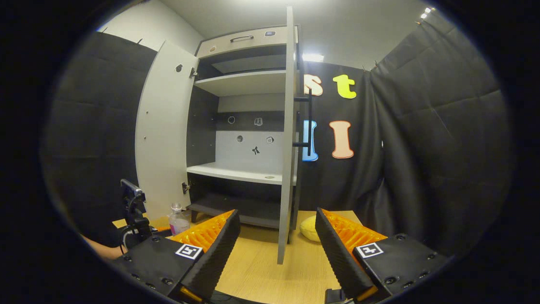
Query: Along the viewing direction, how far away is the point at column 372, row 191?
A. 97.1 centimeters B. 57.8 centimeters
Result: A
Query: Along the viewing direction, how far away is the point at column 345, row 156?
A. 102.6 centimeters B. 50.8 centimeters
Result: A
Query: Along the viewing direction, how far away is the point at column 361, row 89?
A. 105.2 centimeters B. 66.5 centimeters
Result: A
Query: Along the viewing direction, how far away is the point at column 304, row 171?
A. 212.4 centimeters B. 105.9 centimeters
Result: B
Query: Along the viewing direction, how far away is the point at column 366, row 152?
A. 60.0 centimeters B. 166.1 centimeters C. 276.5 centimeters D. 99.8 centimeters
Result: D
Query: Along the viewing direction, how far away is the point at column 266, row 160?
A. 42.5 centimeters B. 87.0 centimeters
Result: B
